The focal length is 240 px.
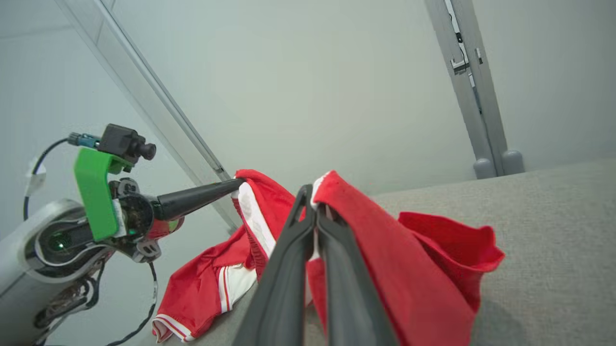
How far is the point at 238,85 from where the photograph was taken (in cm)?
74.8

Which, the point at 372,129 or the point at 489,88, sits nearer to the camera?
the point at 489,88

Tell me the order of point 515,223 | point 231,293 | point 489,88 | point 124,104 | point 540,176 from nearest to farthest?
point 515,223, point 540,176, point 231,293, point 489,88, point 124,104

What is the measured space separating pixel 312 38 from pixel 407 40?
0.22 metres

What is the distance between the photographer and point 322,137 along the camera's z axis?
696 mm

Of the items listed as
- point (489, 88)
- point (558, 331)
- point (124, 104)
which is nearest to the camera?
point (558, 331)

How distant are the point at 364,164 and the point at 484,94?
1.030 ft

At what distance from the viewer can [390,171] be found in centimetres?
64.5

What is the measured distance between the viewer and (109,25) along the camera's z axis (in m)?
0.69

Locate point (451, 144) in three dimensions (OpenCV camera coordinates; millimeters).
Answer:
(325, -60, 534)

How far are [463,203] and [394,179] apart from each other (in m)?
0.36

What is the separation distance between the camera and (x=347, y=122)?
2.079ft

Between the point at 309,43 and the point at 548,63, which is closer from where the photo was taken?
the point at 548,63

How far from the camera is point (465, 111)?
19.07 inches

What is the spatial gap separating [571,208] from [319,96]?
0.53m

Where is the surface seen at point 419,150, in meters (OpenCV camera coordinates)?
(0.272, -0.049, 0.578)

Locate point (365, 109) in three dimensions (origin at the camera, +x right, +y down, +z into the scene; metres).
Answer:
(0.144, -0.152, 0.591)

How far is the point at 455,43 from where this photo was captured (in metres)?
0.44

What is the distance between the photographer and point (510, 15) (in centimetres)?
37.8

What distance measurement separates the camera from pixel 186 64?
76.2cm

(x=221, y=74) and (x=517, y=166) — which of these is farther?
(x=221, y=74)

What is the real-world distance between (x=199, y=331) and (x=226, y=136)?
696 millimetres

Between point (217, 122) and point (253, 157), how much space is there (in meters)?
0.19
